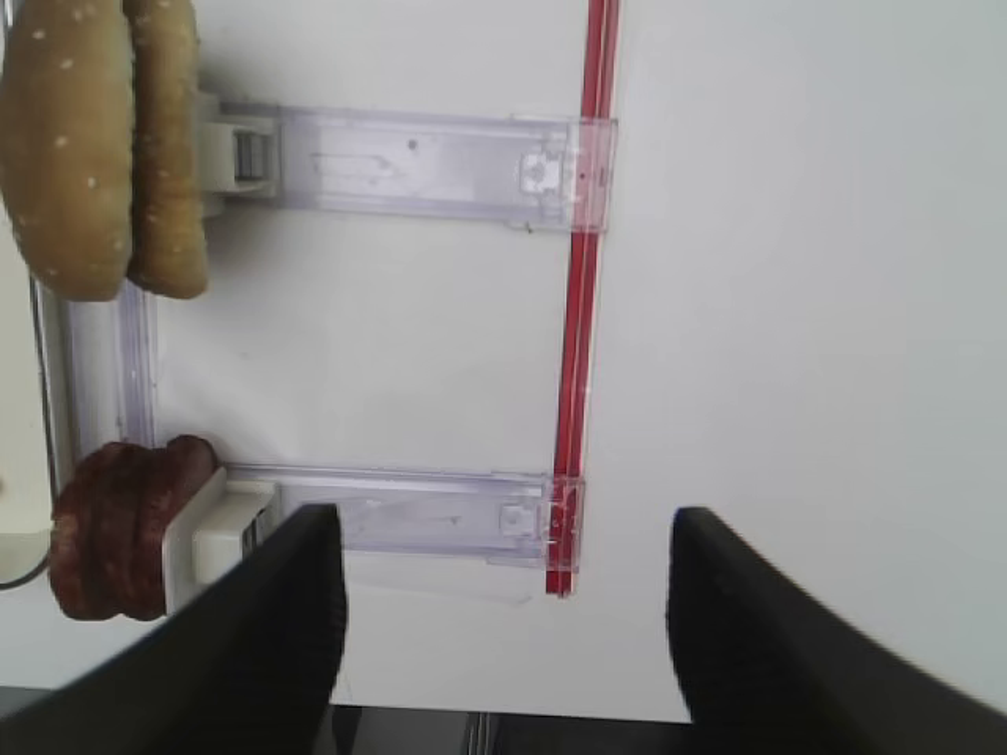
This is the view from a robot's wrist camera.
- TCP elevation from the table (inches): 7
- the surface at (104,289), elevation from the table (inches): 3
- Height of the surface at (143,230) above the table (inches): 3
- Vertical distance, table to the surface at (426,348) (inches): 0
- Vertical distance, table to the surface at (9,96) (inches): 3
